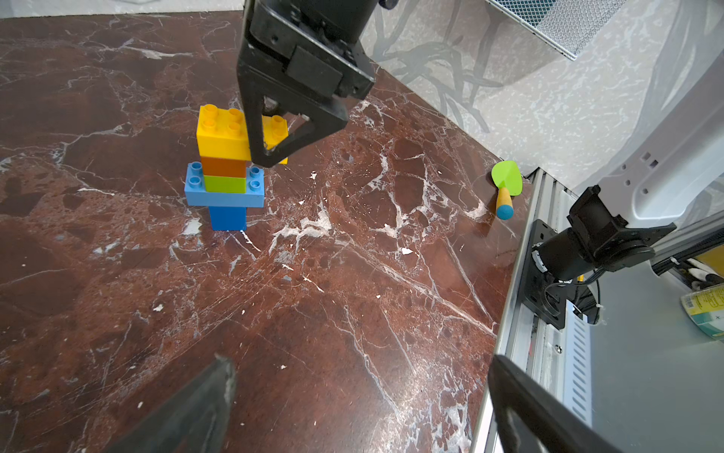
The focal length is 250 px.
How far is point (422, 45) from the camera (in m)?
0.641
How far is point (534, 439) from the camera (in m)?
0.074
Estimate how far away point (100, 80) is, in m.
0.314
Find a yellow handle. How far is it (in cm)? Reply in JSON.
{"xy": [503, 206], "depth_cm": 41.8}
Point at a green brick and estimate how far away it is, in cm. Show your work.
Pixel: (224, 184)
Edges: (204, 183), (245, 185)
Size in pixels = √((245 − 204)² + (185 − 183)²) = 41 px
Real size ≈ 3.3 cm
Distance = focal length × real size ÷ size in pixels = 250 × 3.3 ÷ 41 = 20.1 cm
